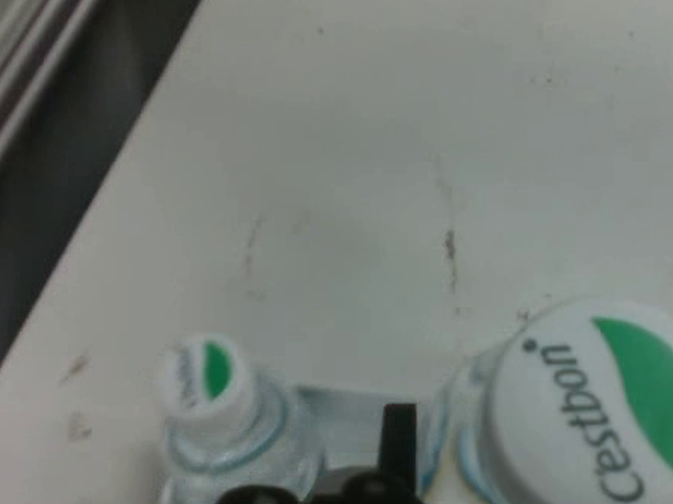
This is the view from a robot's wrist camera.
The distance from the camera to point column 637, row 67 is 0.572 meters.
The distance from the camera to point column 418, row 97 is 0.577 meters.
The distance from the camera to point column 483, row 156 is 0.552 meters.
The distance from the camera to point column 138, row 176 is 0.568 meters.
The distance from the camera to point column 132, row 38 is 0.731 meters.
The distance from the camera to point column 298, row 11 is 0.620 meters.
